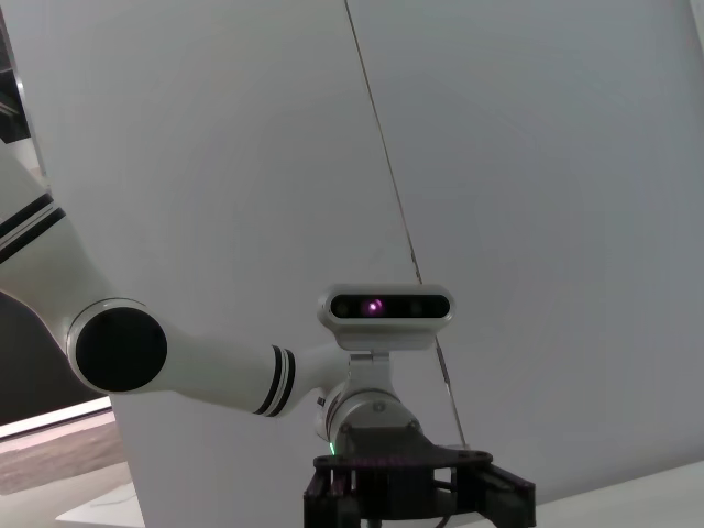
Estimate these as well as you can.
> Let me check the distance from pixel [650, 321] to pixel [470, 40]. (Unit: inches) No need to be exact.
17 in
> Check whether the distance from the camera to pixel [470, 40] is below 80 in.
Yes
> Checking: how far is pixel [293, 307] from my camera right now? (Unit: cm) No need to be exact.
83 cm
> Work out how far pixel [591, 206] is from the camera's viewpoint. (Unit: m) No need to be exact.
0.84 m
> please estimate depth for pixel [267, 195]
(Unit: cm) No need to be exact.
83 cm
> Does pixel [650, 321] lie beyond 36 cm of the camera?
Yes
